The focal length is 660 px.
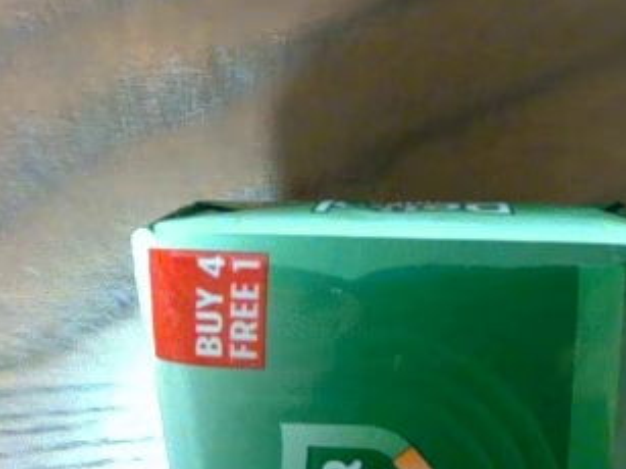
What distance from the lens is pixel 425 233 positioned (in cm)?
6.0

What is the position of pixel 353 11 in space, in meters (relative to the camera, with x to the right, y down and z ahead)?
(0.006, -0.031, 0.094)

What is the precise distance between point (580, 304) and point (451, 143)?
4.2 cm

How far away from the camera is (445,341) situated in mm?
59

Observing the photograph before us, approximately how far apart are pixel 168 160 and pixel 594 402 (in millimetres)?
70

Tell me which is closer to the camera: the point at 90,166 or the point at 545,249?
the point at 545,249

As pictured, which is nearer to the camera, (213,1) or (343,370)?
(343,370)

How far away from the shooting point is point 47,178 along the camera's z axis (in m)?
0.11

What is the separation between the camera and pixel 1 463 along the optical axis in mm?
120

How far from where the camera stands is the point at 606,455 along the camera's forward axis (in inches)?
2.33

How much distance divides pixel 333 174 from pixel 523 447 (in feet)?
0.17

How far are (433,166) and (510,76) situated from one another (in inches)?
0.65

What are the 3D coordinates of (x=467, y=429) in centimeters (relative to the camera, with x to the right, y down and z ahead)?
(1.5, 1.8, 6.0)

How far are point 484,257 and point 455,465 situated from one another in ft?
0.07

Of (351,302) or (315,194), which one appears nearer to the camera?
(351,302)

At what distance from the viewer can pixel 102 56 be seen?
10.2cm

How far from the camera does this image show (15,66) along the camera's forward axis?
104mm

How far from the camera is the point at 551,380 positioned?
0.06 metres

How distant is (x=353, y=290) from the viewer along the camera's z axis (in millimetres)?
61

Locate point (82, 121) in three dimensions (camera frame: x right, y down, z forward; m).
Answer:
(-0.033, -0.016, 0.104)
